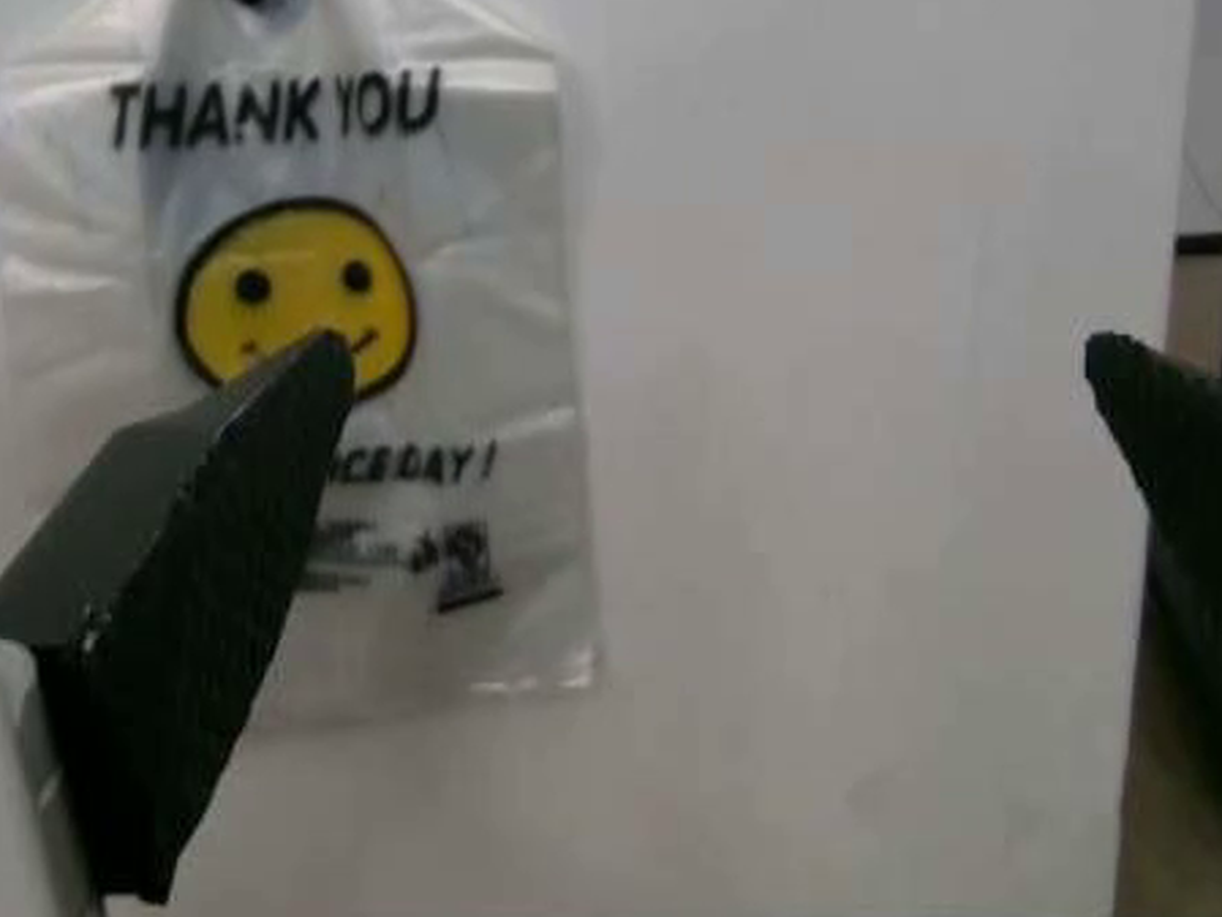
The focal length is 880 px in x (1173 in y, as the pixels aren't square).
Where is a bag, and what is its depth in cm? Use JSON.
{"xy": [227, 178], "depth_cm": 45.9}
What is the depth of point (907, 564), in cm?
53.4
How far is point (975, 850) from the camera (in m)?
0.574
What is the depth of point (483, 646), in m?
0.516
